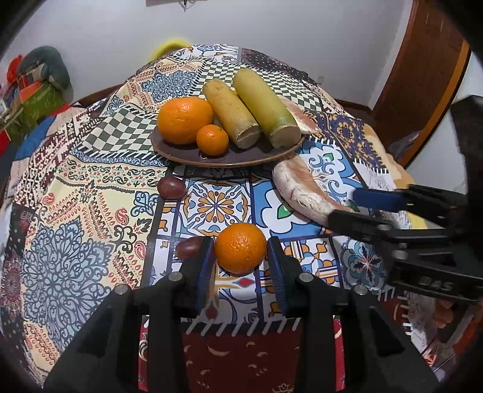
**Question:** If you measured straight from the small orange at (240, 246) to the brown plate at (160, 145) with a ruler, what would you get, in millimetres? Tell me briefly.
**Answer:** My estimate is 150 mm.

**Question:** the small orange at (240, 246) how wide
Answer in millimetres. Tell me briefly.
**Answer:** 36 mm wide.

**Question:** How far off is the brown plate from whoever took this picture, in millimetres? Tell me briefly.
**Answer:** It's 191 mm away.

